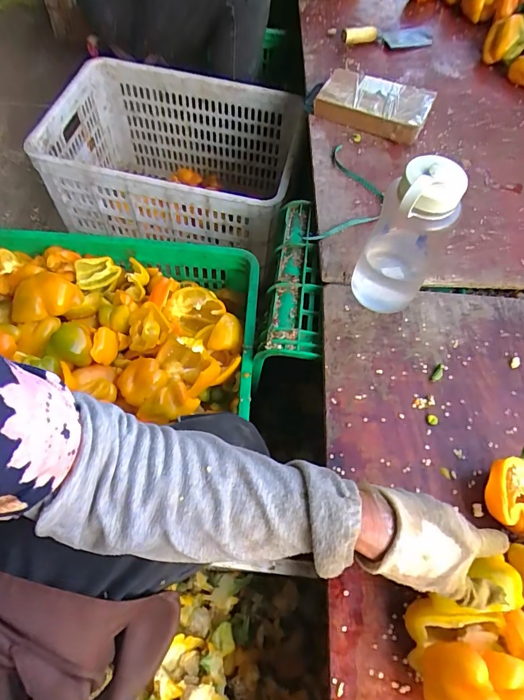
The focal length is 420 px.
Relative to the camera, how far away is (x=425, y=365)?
0.562 meters

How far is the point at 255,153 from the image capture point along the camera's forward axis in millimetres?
985

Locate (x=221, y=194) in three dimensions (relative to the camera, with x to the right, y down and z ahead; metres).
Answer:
(-0.070, -0.270, 0.736)

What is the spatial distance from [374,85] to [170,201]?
1.353ft

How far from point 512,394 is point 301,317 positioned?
0.967 ft

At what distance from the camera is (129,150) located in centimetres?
107.0

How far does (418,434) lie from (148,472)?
335mm

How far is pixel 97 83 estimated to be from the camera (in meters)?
0.915

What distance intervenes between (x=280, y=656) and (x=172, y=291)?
543 millimetres

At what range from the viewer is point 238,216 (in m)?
0.791

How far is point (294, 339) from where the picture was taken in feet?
1.904

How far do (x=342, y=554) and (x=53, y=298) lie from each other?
20.53 inches

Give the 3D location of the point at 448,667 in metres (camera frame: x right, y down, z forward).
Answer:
(0.158, 0.269, 0.360)

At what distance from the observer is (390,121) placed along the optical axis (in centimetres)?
71.5

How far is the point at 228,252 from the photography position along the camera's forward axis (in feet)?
2.276

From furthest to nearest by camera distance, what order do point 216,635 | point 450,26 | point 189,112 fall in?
point 450,26, point 189,112, point 216,635

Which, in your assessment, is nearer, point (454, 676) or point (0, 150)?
point (454, 676)

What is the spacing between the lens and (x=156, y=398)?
560 millimetres

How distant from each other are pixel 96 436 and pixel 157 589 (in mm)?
189

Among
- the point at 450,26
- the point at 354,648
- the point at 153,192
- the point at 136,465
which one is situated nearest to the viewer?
the point at 136,465

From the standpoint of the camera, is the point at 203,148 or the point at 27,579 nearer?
the point at 27,579

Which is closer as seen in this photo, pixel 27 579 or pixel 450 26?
pixel 27 579

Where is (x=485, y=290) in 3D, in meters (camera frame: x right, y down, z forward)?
(0.337, -0.090, 0.640)
